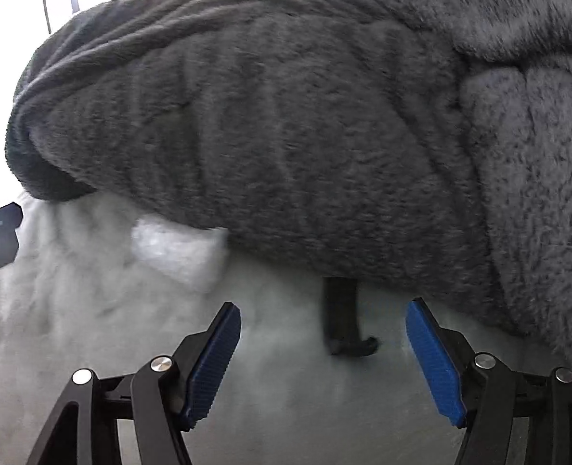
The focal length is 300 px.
- Between the surface at (124, 225) and the blanket at (323, 117), what's the distance? (Unit: cm)
- It's about 18.4 cm.
- What's the depth of the surface at (485, 263) in this frame? (Unit: cm)
- 11.4 cm, roughly.
- Let me know the depth of the blanket at (323, 117). (Unit: cm)
- About 13.8 cm.
- Depth of the surface at (124, 225) from the viewer? (Unit: cm)
- Roughly 22.3 cm.
- Would you say the surface at (481, 380) lies more than 4 cm from where the camera is? True or false?
- true
- What's the range from the camera to the surface at (396, 264)? (Unit: cm)
- It's 13.2 cm away.
- Who's closer to the camera, the surface at (286, 272) or the surface at (540, 119)?
- The surface at (540, 119), I think.
